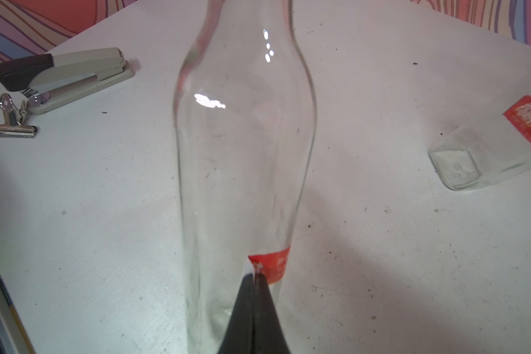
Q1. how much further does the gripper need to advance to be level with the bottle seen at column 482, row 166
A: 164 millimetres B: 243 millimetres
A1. A: 164 millimetres

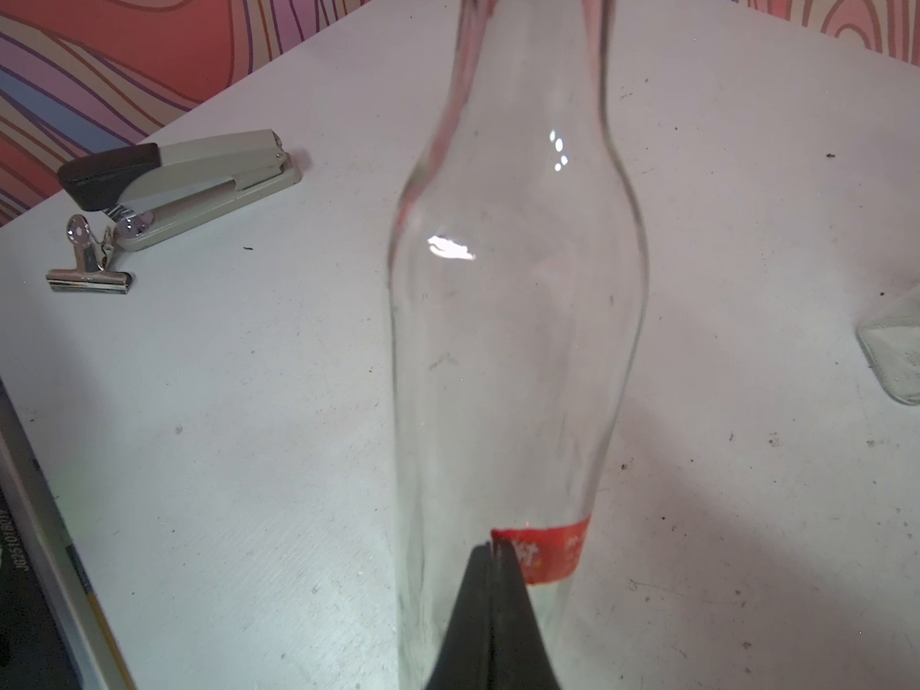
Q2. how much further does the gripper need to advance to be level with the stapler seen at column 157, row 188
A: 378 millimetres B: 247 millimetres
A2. B: 247 millimetres

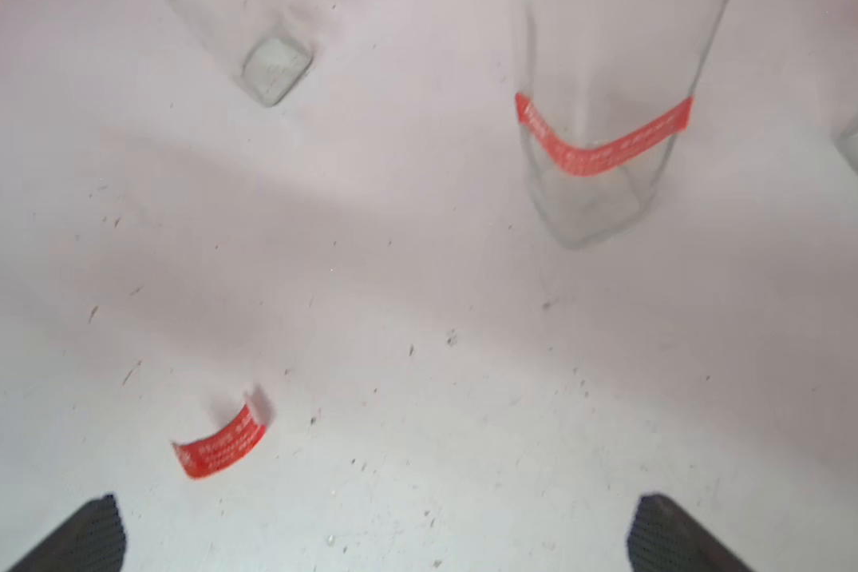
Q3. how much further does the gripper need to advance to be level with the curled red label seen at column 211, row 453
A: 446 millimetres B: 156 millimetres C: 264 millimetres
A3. B: 156 millimetres

